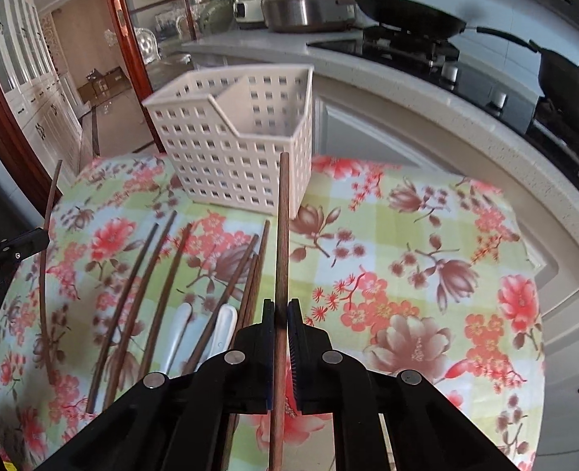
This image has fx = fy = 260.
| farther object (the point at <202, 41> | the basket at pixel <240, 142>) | the point at <202, 41> |
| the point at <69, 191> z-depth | 367 millimetres |
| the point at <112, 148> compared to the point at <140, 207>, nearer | the point at <140, 207> |
